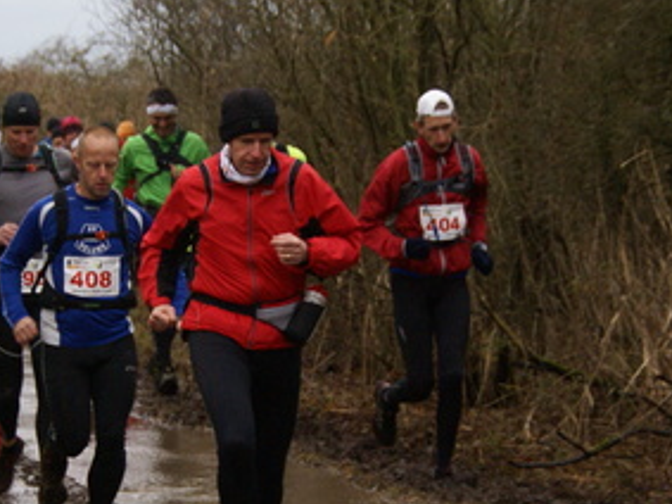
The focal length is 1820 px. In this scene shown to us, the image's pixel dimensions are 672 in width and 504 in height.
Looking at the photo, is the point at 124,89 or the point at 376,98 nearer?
the point at 376,98

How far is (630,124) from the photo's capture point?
11661mm

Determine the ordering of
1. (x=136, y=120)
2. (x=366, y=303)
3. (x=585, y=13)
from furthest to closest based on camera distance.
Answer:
(x=136, y=120) → (x=366, y=303) → (x=585, y=13)

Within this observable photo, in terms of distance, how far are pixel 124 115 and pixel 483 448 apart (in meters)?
15.6

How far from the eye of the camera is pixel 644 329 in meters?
10.9

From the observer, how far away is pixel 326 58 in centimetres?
1431

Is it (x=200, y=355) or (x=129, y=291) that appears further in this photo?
(x=129, y=291)

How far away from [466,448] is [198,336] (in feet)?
15.1

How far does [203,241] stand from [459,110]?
611cm

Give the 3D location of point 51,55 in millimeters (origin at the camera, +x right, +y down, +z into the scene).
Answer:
(-5435, -3734, 34743)

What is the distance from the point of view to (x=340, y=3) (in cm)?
1358

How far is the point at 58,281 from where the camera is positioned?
851 cm

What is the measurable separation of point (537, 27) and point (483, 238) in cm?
295

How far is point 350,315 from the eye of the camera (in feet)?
49.1

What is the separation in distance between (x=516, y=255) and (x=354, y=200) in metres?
1.82

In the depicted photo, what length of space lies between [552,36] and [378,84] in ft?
5.68

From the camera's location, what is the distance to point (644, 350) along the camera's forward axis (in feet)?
35.4

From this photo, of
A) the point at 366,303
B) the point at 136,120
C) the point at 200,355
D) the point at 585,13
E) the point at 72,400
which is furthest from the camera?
the point at 136,120

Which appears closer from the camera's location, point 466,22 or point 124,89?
point 466,22

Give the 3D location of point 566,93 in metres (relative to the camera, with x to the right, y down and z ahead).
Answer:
(1.51, -1.03, 12.08)

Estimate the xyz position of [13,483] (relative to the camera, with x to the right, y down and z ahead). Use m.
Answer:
(-1.85, 1.33, 10.31)

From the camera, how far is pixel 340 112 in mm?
14515

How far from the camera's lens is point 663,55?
11598mm
